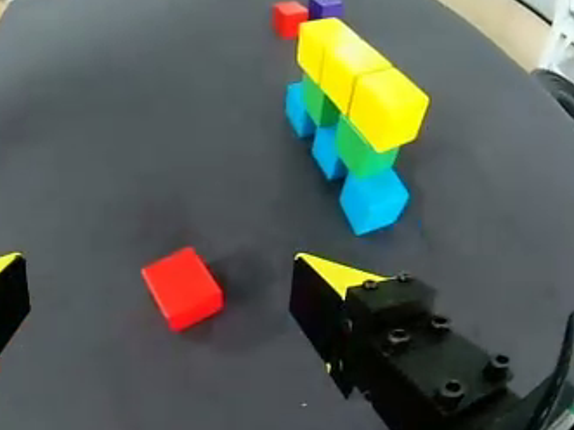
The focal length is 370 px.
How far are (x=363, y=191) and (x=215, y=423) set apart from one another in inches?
5.85

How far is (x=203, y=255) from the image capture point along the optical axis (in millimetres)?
214

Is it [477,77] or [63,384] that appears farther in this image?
[477,77]

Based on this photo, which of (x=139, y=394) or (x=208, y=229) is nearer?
(x=139, y=394)

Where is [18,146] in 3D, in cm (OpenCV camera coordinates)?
(-22.3, -5.0, 24.4)

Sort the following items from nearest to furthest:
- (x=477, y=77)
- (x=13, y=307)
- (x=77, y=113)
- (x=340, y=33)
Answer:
(x=13, y=307), (x=340, y=33), (x=77, y=113), (x=477, y=77)

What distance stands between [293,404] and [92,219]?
0.170 metres

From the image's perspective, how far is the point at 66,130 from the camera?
26.0 centimetres

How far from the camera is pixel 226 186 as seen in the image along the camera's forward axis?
9.63 inches

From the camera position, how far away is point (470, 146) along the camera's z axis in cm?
28.4

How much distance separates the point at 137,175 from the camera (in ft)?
0.794

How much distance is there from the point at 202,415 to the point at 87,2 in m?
0.529

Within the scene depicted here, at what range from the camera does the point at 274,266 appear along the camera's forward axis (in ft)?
0.704

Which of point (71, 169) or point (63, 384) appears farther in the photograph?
point (71, 169)

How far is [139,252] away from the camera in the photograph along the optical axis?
210mm

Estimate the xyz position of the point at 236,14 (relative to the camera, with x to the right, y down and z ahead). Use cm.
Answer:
(-5.1, -23.7, 38.9)

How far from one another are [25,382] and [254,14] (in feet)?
1.400

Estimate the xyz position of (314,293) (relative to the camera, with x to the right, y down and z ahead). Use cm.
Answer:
(0.8, 2.2, 10.1)

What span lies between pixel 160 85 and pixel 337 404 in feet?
0.948

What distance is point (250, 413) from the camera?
16.7 cm

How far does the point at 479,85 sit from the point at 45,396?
0.439 m

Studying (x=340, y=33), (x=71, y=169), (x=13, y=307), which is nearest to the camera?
(x=13, y=307)

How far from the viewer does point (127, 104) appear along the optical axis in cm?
28.2
